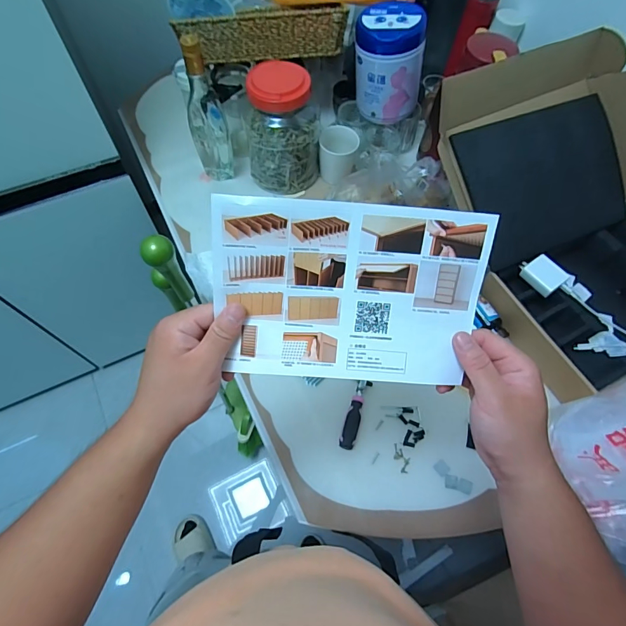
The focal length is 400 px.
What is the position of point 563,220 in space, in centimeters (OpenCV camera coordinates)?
(45.7, -16.9, 72.3)

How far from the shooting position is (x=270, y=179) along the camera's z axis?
844 mm

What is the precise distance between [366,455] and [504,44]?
74.7 cm

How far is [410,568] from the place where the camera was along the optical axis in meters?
1.178

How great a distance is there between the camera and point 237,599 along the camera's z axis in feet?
0.938

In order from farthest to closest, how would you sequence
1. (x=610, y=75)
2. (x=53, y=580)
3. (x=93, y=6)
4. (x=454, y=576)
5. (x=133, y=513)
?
(x=454, y=576) → (x=93, y=6) → (x=610, y=75) → (x=133, y=513) → (x=53, y=580)

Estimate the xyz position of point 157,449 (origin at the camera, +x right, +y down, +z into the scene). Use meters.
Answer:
(-0.115, 0.100, 0.292)

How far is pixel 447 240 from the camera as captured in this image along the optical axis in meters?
0.300

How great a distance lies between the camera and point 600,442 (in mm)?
575

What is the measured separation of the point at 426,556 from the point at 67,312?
129.4 centimetres

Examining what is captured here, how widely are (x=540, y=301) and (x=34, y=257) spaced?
117.6 centimetres

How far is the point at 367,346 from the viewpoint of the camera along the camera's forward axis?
326 millimetres

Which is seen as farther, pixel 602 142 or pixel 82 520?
pixel 602 142

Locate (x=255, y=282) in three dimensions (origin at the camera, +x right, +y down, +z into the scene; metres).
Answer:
(-0.045, -0.024, 0.310)

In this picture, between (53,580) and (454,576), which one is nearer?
(53,580)

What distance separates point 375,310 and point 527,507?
0.186m

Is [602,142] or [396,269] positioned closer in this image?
[396,269]

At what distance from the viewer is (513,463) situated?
0.296 meters

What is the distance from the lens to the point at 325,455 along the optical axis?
25.04 inches

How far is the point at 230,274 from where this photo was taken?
0.301 metres

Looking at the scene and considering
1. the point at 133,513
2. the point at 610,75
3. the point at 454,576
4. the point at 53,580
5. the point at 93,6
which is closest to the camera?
the point at 53,580

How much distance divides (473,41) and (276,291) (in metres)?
0.678

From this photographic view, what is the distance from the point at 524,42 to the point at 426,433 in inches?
32.63
